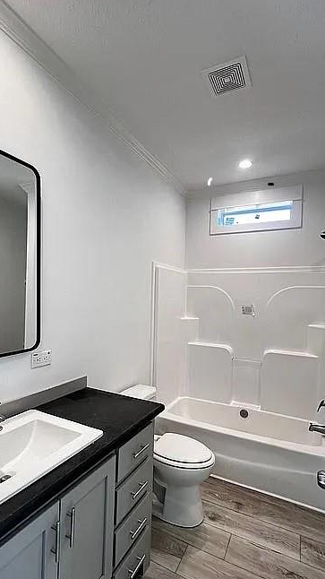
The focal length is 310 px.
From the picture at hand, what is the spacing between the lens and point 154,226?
111 inches

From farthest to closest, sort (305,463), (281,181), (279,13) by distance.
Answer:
(281,181) > (305,463) > (279,13)

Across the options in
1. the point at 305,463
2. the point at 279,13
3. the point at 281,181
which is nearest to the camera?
the point at 279,13

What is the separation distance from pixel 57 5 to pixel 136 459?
6.61ft

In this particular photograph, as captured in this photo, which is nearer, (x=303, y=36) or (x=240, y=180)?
(x=303, y=36)

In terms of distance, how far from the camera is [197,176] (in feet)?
10.3

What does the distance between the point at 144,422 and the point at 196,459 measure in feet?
2.36

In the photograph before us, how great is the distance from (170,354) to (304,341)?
50.4 inches

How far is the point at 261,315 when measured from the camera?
315 cm

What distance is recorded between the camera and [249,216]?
329 centimetres

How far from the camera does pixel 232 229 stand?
3.35m

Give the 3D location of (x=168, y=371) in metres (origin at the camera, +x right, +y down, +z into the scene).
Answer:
(0.06, 0.82, 3.07)

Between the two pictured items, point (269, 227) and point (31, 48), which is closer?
point (31, 48)

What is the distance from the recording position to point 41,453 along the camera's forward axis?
1286 millimetres

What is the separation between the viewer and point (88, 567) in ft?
3.74

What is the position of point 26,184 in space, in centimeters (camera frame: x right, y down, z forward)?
(-67, -51, 155)

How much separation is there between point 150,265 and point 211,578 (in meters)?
2.13

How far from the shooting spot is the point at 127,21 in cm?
142

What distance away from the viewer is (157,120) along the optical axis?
7.17 feet

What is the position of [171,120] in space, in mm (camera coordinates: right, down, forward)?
(59, -1136, 2176)

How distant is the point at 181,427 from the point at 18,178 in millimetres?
2277

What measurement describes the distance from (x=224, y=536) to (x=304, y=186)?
2.92m

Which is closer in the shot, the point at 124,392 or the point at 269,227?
the point at 124,392
